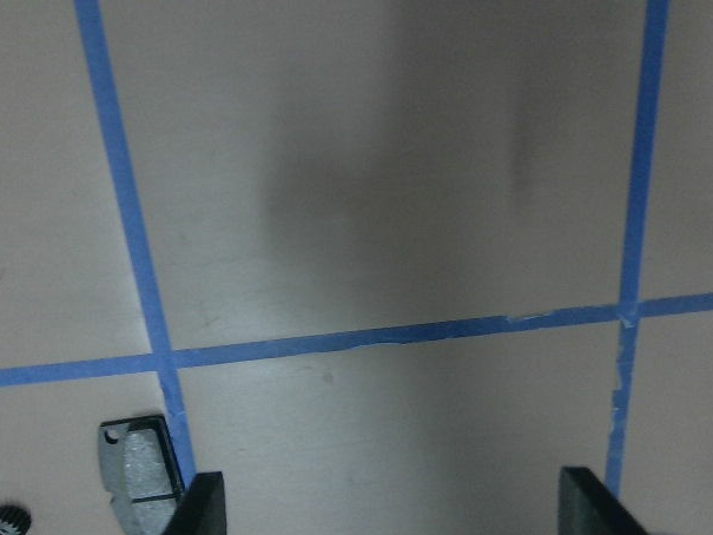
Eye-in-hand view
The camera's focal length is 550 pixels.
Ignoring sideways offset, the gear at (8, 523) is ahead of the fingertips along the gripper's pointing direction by 0.127 metres.
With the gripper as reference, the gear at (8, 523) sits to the left.
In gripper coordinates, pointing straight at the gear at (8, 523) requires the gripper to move down.
